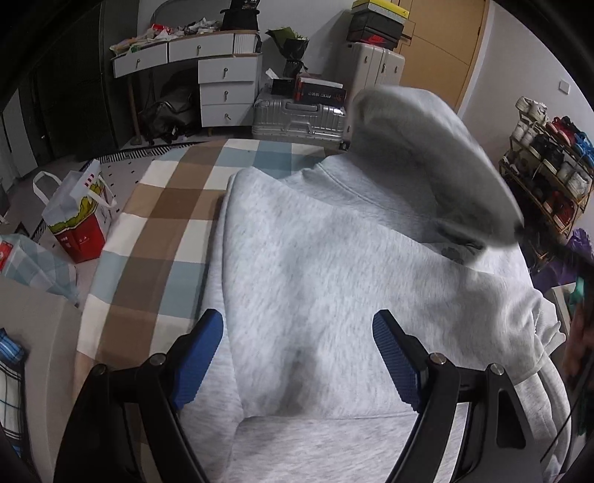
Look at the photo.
The vector from the grey sweatshirt near 334,260 to the checked bedspread near 156,222 has a length of 19.7 centimetres.
The z-distance from the camera to the grey sweatshirt near 334,260 is 20.3 centimetres.
The checked bedspread near 156,222 and pixel 156,181 differ in depth, and the closer of them is the checked bedspread near 156,222.
A string stretched from pixel 407,427 to pixel 271,188 would measure 26.1 centimetres.
Relative to the camera, pixel 407,427 sits at a depth of 12.8 centimetres.
Measured from the camera, the farther of pixel 271,188 and pixel 270,291 is pixel 271,188.
Of pixel 266,438 and pixel 372,397, the shallower in depth is pixel 266,438.
